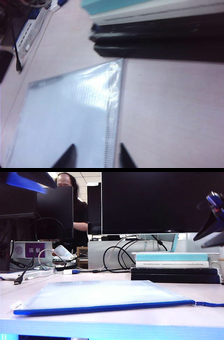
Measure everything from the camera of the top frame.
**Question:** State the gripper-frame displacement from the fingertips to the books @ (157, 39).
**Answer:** right by 0.064 metres, up by 0.021 metres, forward by 0.153 metres

